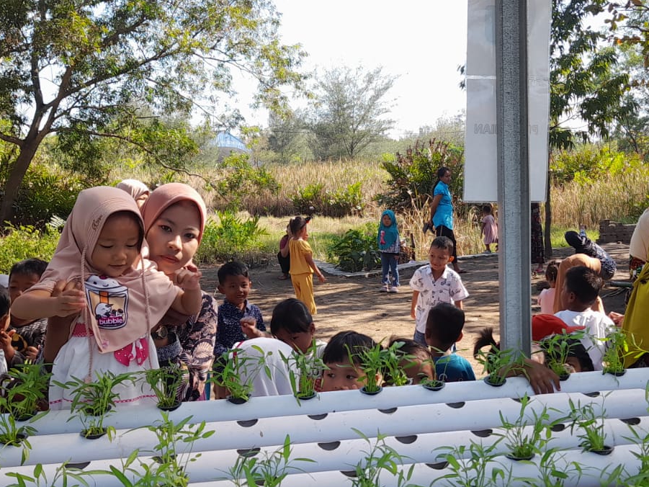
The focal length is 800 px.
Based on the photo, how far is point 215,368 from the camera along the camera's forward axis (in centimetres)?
230

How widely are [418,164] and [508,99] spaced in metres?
15.2

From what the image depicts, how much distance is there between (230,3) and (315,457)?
55.0 ft

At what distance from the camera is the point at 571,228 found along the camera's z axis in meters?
17.7

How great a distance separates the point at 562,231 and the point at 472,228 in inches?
135

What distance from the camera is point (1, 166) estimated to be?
19174mm

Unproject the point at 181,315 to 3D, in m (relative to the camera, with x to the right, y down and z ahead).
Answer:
(-0.47, 0.24, 2.70)

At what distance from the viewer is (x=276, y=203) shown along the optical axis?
2592 centimetres

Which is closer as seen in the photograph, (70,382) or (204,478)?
(204,478)

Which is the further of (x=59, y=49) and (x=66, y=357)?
(x=59, y=49)

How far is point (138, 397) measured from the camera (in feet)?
7.52

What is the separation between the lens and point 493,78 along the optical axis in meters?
2.21

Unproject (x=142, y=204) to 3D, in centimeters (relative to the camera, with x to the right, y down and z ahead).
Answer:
(-77, -17, 349)

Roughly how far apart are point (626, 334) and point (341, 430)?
3.43 ft

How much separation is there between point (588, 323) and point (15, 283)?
2.86 metres

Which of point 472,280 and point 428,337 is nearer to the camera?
point 428,337

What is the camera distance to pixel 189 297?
2.55 metres

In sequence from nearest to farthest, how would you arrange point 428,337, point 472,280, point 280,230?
point 428,337, point 472,280, point 280,230

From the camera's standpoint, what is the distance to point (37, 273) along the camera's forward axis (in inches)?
166

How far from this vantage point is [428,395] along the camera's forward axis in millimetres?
1920

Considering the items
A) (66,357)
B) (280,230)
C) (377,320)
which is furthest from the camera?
(280,230)

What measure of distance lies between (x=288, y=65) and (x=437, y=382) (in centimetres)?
1686

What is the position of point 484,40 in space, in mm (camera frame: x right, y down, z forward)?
(451, -572, 2216)
